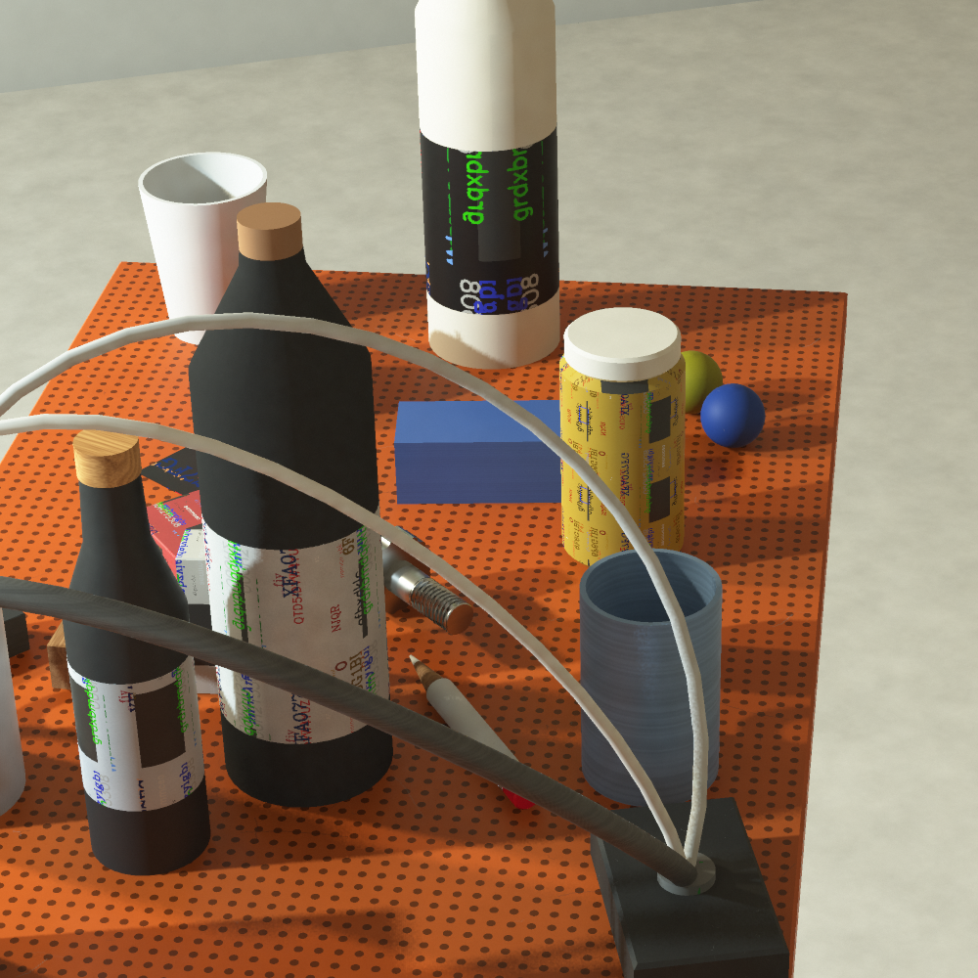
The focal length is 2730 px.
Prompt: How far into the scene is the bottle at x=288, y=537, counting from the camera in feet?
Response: Approximately 4.3 ft.

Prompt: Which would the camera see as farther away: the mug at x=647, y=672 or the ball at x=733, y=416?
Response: The ball, by depth.

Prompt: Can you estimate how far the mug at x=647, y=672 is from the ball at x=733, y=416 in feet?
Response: I'd say 1.2 ft.

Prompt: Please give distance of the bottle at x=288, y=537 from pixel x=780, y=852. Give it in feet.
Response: Roughly 1.0 ft in a straight line.

